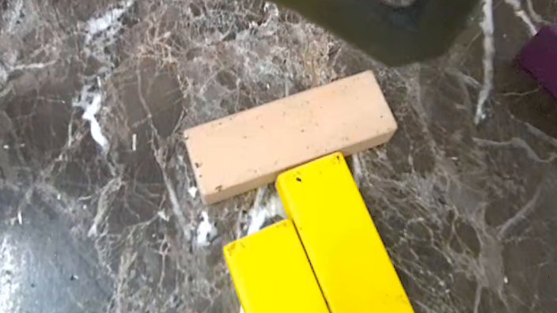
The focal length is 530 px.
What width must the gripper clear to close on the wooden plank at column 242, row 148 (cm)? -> Maybe 2.8 cm.
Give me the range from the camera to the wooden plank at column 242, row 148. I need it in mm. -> Roughly 222 mm from the viewpoint.
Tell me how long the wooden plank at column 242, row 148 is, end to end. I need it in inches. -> That's around 3.5 in.
